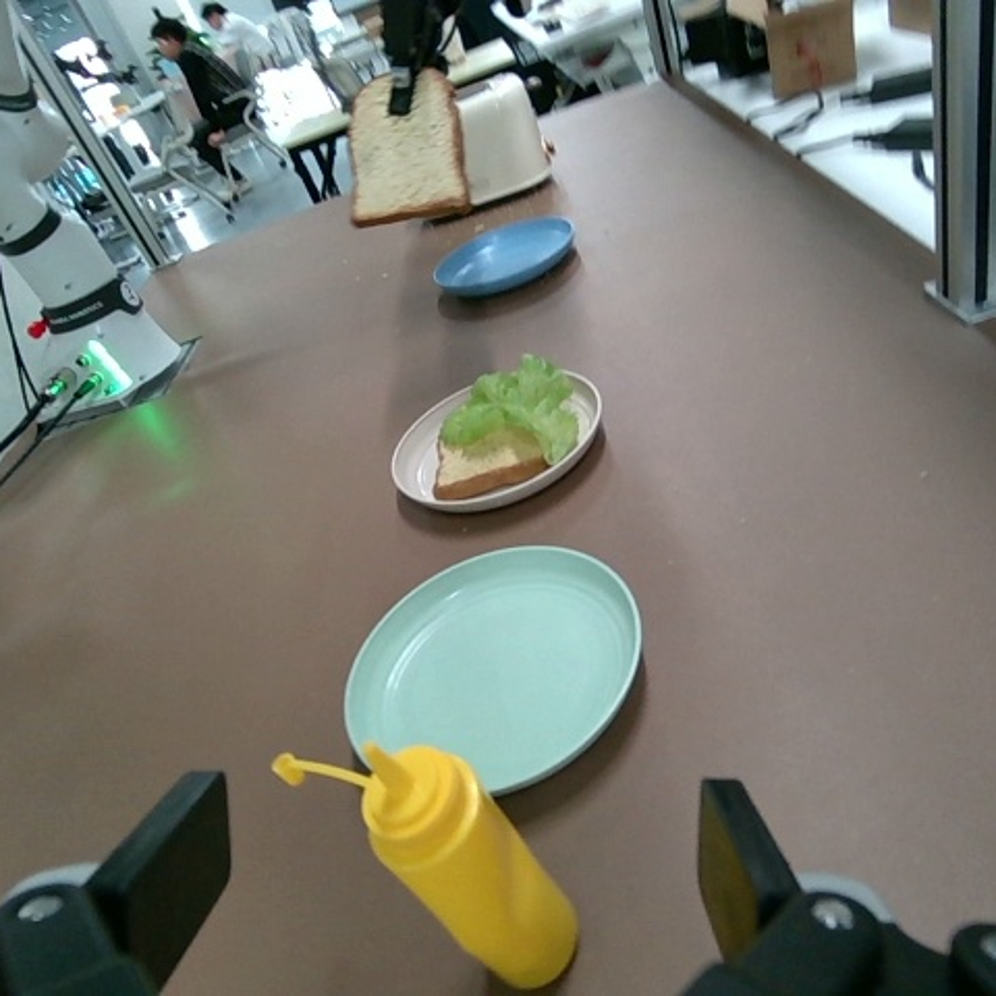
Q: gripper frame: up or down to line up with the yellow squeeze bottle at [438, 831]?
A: Down
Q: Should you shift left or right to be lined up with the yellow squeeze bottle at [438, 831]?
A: Left
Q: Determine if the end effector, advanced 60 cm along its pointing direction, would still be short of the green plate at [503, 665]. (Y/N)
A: N
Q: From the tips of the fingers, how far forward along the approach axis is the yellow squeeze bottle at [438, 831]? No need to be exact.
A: Around 5 in
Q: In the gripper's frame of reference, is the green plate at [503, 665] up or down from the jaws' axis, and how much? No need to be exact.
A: Down 4 in
